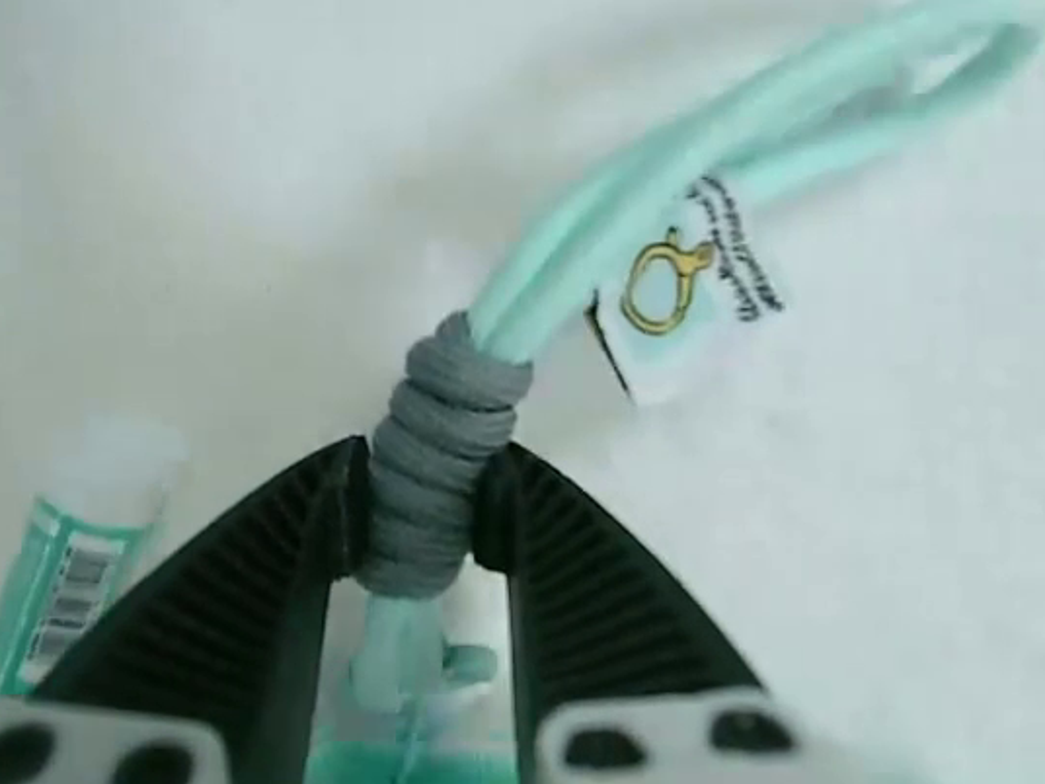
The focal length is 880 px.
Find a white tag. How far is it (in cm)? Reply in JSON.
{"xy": [671, 311], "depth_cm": 14.1}
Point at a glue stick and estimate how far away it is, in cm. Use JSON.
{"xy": [104, 492], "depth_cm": 16.9}
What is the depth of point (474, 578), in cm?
16.0
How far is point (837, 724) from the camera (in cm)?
15.4
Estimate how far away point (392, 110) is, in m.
0.159
